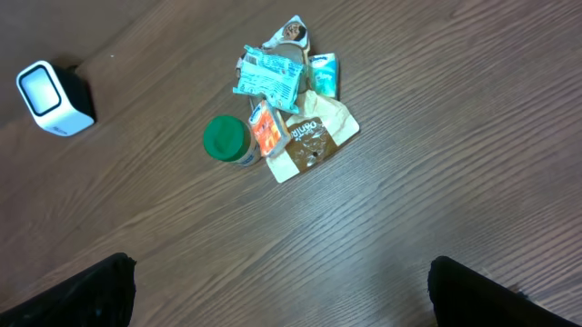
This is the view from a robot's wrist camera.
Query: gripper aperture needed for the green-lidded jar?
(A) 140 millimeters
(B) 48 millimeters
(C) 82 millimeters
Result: (C) 82 millimeters
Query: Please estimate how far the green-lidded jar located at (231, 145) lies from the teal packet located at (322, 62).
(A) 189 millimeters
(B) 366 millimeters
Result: (A) 189 millimeters
